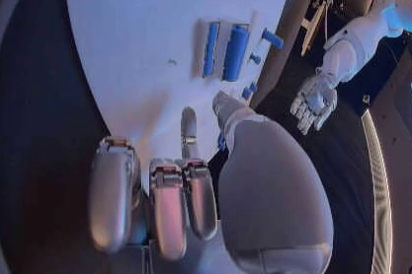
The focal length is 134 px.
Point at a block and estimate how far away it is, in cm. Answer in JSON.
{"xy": [236, 52], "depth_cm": 15.8}
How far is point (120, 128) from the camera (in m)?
0.112
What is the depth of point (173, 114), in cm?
17.1
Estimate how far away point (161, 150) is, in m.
0.189
